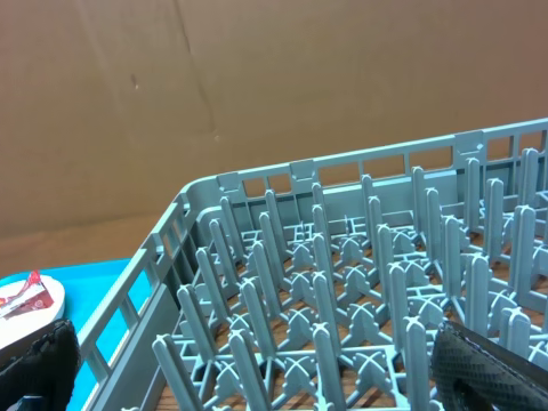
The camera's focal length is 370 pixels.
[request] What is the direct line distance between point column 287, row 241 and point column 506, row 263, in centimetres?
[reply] approx. 23.0 cm
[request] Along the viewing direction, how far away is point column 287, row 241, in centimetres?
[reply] approx. 46.7 cm
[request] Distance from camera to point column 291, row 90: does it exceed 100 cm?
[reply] no
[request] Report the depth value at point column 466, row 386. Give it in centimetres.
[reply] approx. 8.4 cm
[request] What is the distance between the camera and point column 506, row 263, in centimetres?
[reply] approx. 35.9 cm
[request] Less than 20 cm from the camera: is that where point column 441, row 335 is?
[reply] yes
